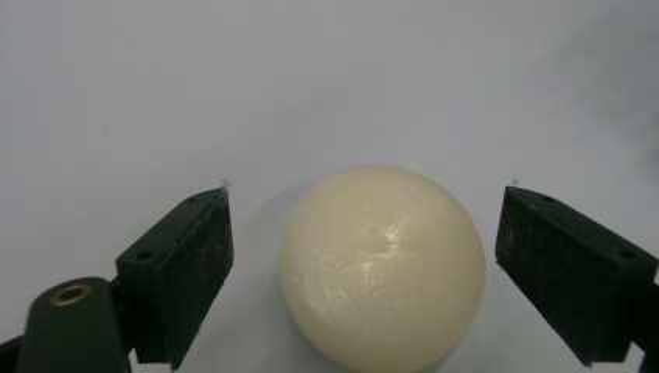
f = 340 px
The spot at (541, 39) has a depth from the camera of 8.4 in.
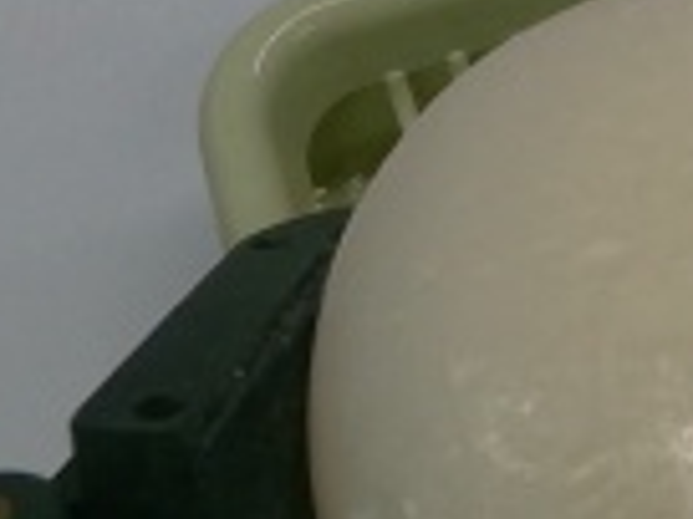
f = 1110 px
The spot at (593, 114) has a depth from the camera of 2.9 in.
